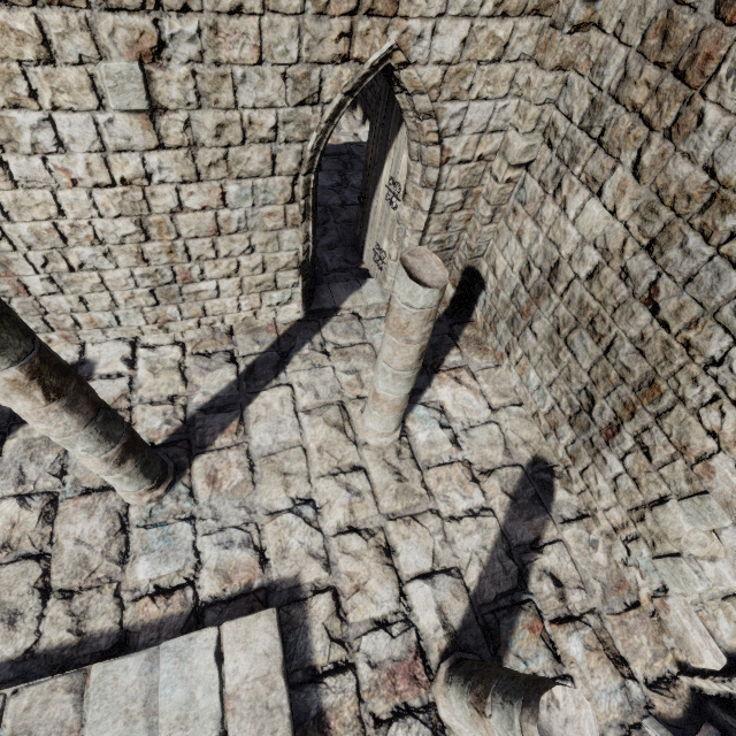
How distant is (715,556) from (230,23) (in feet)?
26.2

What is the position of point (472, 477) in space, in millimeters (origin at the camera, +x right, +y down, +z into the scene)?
(1631, 1721, 5766)

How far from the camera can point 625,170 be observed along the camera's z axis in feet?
13.9

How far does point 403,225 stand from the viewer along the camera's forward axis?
6.54 m

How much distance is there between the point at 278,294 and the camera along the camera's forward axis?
6871mm

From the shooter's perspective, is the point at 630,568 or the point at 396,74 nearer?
the point at 396,74

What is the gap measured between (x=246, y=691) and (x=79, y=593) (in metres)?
2.35

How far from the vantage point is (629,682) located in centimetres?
449

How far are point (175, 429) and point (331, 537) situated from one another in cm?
295

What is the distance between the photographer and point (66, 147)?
165 inches

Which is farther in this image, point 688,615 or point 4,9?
point 688,615

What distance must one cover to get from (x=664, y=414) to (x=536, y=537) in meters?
2.43

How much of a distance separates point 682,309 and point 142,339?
792cm

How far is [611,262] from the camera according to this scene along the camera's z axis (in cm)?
452

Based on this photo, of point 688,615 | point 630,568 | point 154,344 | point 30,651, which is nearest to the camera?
point 30,651

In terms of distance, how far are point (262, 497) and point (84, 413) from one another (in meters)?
2.57

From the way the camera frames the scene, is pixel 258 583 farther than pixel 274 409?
No

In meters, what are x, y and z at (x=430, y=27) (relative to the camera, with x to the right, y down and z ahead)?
(0.72, -3.92, 4.23)

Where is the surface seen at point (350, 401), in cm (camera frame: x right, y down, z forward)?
(-30, 58, 629)

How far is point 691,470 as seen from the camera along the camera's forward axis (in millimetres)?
4070

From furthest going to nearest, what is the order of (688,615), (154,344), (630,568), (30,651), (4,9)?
(154,344)
(630,568)
(688,615)
(30,651)
(4,9)

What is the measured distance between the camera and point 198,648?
3973 mm

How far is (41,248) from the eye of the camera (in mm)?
4984
